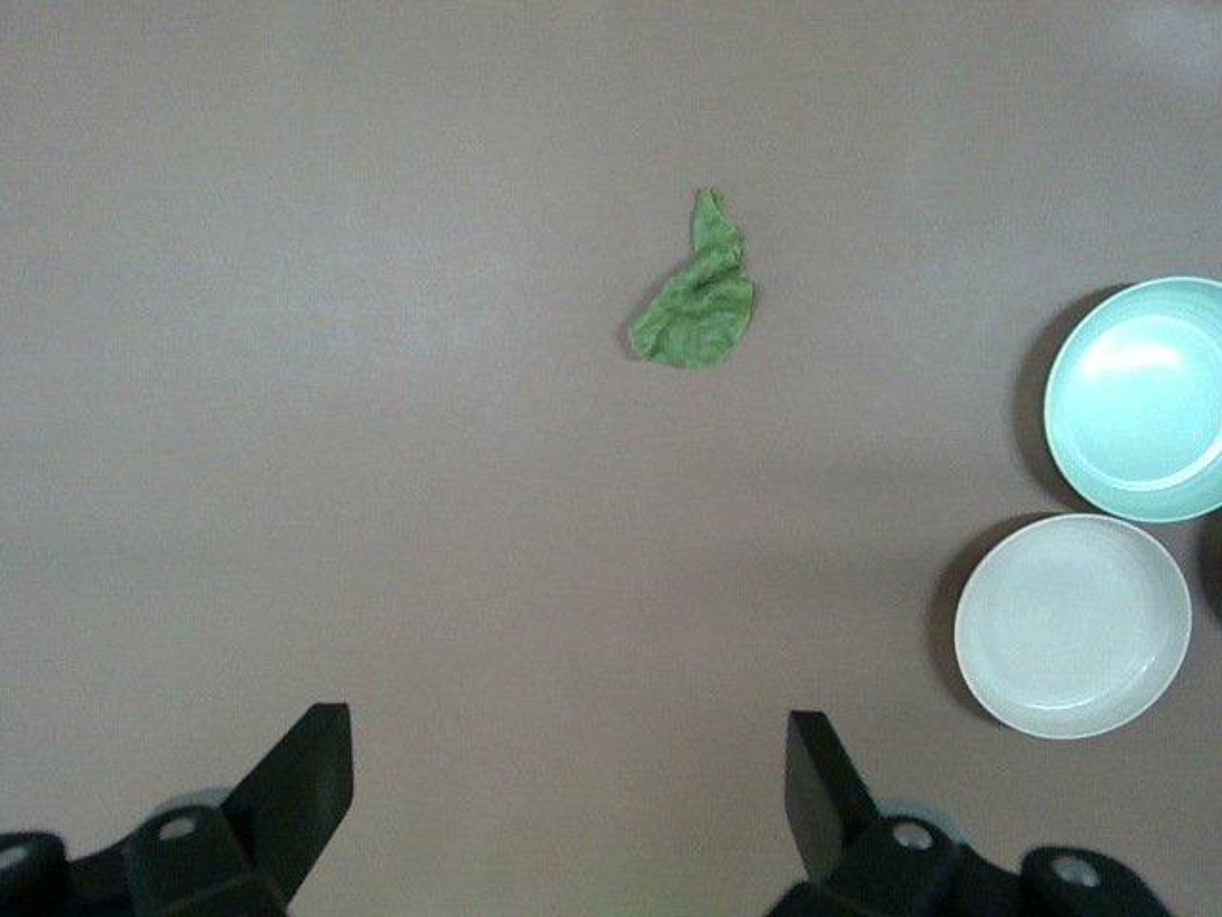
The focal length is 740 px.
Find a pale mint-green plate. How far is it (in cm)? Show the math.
Location: (1135, 381)
Edge pixels: (1133, 287), (1133, 518)
Size in the image = 518 - 287 = 231 px
Actual size ≈ 18.9 cm
Distance = focal length * actual size / size in the image = 740 * 18.9 / 231 = 60.5 cm
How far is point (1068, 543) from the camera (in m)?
0.63
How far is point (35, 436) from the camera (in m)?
0.64
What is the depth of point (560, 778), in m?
0.68
